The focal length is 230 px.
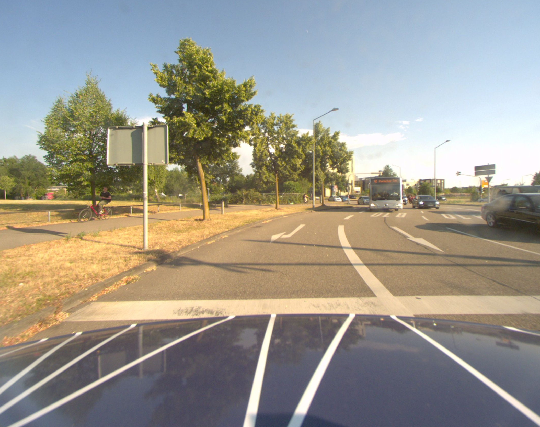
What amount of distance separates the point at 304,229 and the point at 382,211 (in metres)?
12.6

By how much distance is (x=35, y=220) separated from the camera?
1305cm

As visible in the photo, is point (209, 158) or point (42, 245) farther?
point (209, 158)

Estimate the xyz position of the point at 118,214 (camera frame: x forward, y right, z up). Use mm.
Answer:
(16709, -10723, -25)

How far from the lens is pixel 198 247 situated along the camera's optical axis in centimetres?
719

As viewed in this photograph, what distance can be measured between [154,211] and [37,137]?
8351 mm

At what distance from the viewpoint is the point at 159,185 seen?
134 feet

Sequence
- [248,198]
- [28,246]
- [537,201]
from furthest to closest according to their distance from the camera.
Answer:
1. [248,198]
2. [537,201]
3. [28,246]

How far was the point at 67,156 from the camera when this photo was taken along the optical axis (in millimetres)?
12932

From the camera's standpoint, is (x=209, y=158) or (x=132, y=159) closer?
(x=132, y=159)

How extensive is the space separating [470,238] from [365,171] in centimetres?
3447

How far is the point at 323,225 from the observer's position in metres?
11.9

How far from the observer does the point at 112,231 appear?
31.2 feet

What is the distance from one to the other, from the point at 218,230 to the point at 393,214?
13.2 meters

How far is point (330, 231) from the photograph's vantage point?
1013 cm

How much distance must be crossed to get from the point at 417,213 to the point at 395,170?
5884 cm

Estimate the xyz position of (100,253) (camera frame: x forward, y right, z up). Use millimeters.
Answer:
(6673, -4715, -1109)

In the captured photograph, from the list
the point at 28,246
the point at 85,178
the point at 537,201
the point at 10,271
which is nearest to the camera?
the point at 10,271

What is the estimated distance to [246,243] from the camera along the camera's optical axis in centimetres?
811

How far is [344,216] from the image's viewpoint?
16585mm

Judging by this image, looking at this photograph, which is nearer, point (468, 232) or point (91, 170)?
point (468, 232)

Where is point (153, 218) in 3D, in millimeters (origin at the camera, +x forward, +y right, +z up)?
(15265, -7510, -287)

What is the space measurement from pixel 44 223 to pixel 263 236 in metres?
11.5
